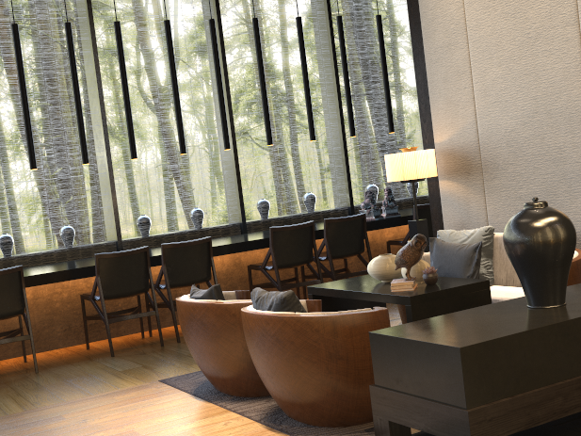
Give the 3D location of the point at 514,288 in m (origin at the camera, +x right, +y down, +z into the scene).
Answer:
(1.44, 0.46, 5.52)

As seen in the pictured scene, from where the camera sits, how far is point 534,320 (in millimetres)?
3571

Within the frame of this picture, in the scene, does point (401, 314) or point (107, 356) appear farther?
point (107, 356)

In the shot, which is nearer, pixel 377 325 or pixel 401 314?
pixel 377 325

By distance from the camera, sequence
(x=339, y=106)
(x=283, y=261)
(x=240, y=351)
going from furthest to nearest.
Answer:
(x=339, y=106), (x=283, y=261), (x=240, y=351)

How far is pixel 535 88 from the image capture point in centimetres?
569

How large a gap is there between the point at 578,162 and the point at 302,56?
3.71 metres

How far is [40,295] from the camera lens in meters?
7.06

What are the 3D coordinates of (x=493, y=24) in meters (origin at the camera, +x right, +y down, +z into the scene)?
(1.40, -1.34, 5.92)

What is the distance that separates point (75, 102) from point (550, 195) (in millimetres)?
4051

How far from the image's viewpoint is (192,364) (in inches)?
232

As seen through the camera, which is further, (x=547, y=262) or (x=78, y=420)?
(x=78, y=420)

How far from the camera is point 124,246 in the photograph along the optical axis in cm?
877

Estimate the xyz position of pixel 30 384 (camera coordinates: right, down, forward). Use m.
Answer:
(-1.85, 1.19, 5.80)

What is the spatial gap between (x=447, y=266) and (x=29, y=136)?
372 centimetres

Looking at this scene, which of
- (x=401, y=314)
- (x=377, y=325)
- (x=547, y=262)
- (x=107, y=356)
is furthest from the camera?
(x=107, y=356)

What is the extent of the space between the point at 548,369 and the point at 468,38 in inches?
130

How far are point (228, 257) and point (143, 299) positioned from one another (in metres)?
0.95

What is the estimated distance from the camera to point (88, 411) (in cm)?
490

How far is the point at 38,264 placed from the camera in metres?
8.29

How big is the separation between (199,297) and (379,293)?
3.39 feet

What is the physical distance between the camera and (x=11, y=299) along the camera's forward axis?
6.21 m

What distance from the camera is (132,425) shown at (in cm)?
450
